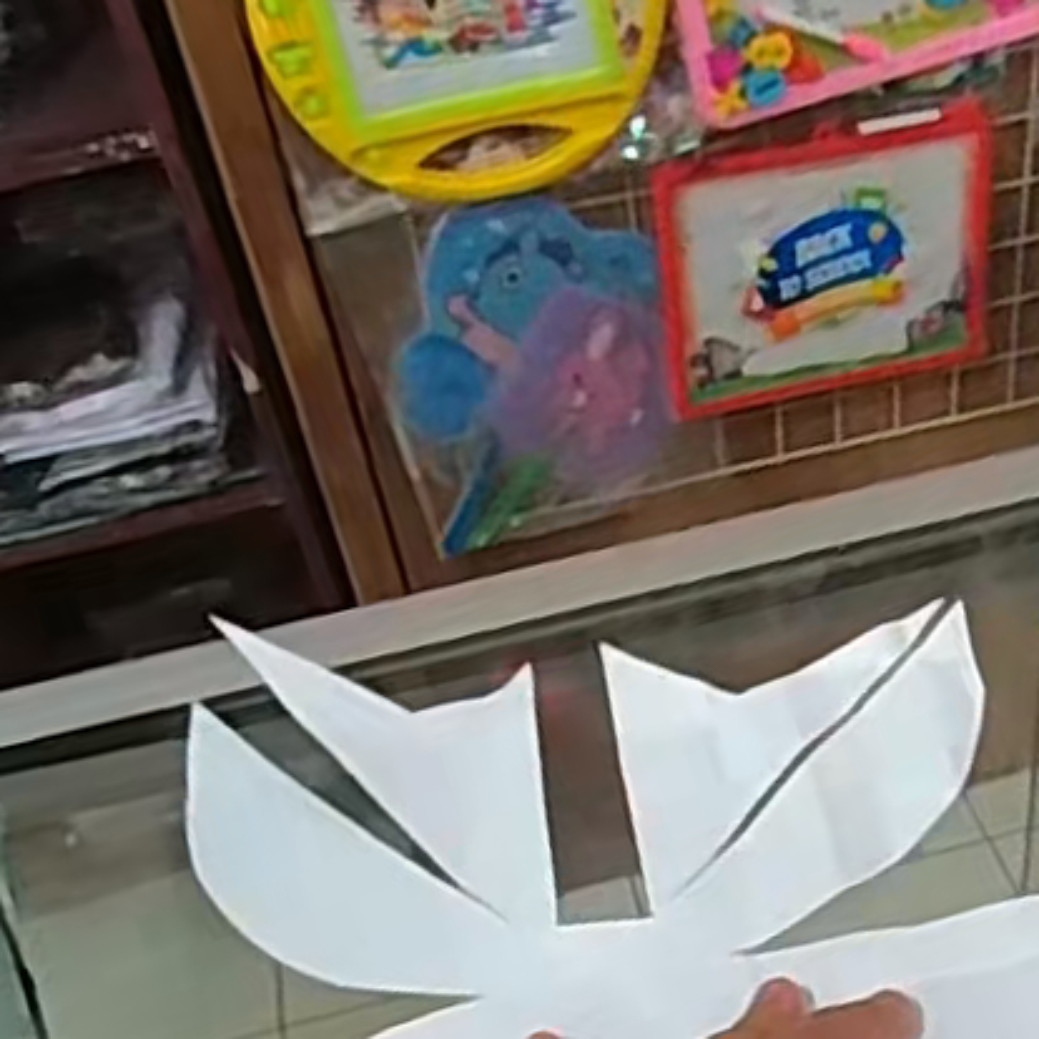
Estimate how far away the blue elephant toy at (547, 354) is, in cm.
125.5
